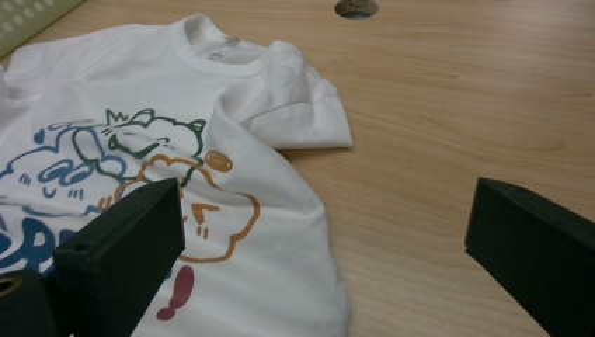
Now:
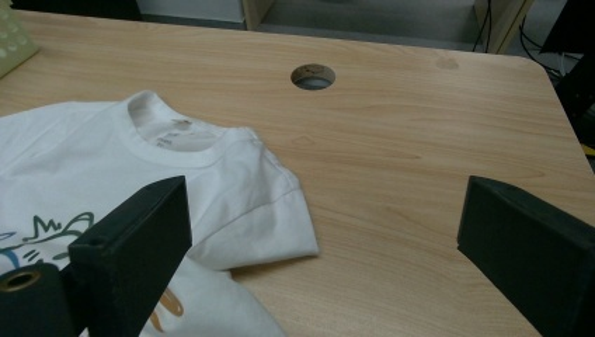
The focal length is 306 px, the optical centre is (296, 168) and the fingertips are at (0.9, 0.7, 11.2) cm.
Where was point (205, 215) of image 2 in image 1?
[253, 102]
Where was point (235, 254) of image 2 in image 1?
[277, 134]
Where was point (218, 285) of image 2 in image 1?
[262, 148]
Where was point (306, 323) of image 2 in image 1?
[336, 199]
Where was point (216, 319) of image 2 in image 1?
[260, 173]
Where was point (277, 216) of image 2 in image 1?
[315, 113]
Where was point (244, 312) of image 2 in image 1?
[284, 173]
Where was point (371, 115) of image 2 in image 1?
[411, 41]
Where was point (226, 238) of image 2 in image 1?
[270, 120]
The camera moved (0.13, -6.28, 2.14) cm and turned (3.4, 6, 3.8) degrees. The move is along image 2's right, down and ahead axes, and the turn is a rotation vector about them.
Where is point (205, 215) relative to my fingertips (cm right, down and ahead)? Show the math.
Same point in image 1: (253, 102)
Lens distortion: small
Corrected for the turn = (253, 102) rotated by (-3.4, -6, -3.8) degrees = (217, 124)
Parallax in y = 124 - 215 = -91 px
Pixels from centre = 124 - 168 = -44 px
Depth = (focal length * move down - pixels from centre * move ahead) / parallax = (306 * (-6.28) - (-44) * 2.14) / (-91) = (-1921.68 - (-94.16)) / (-91) = -1827.52 / (-91) = 20.1 cm
Right of the camera = (x - centre x) * depth / focal length = (205 - 296) * 20.1 / 306 = -6.0 cm
Down from the camera = (y - centre y) * depth / focal length = (215 - 168) * 20.1 / 306 = 3.1 cm
From the fingertips = (right, down, depth) - fingertips = (-6.0, 3.1, 20.1) - (0.9, 0.7, 11.2) = (-6.9, 2.4, 8.9) cm
Between the fingers? no
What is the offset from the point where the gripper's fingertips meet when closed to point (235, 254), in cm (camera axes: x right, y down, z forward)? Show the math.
Same point in image 1: (277, 134)
Lens distortion: small
Corrected for the turn = (277, 134) rotated by (-3.4, -6, -3.8) degrees = (243, 154)
Parallax in y = 154 - 254 = -100 px
Pixels from centre = 154 - 168 = -14 px
Depth = (focal length * move down - pixels from centre * move ahead) / parallax = (306 * (-6.28) - (-14) * 2.14) / (-100) = (-1921.68 - (-29.96)) / (-100) = -1891.72 / (-100) = 18.9 cm
Right of the camera = (x - centre x) * depth / focal length = (235 - 296) * 18.9 / 306 = -3.8 cm
Down from the camera = (y - centre y) * depth / focal length = (254 - 168) * 18.9 / 306 = 5.3 cm
From the fingertips = (right, down, depth) - fingertips = (-3.8, 5.3, 18.9) - (0.9, 0.7, 11.2) = (-4.7, 4.6, 7.7) cm
Between the fingers? no
